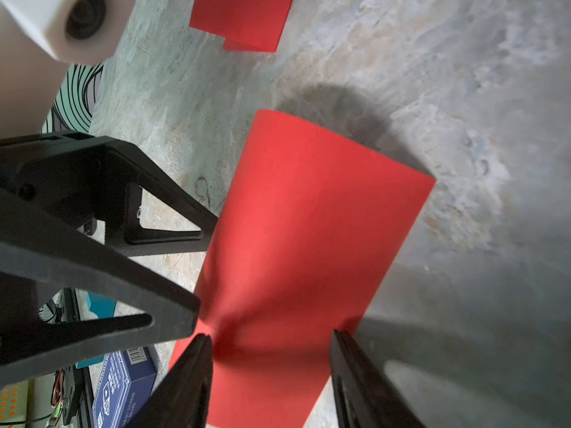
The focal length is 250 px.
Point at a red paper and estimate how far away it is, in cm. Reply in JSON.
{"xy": [266, 310], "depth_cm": 9.3}
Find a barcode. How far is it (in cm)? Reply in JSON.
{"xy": [137, 355], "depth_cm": 20.2}
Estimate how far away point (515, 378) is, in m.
0.066
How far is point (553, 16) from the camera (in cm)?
6.7
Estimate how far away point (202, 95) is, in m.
0.192
